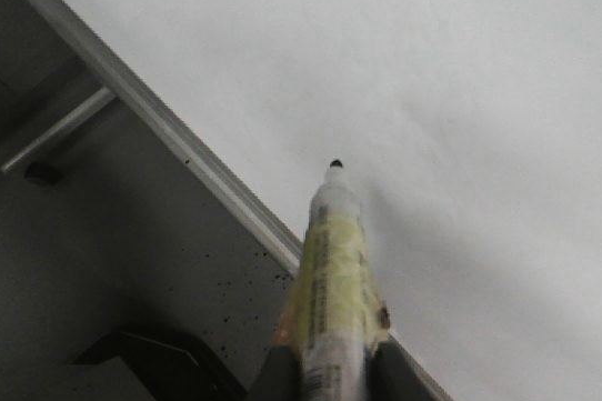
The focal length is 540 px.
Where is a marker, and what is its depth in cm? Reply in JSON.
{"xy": [331, 323], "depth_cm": 11.3}
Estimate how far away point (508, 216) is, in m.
0.209
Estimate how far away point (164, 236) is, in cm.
117.1
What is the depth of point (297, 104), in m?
0.248
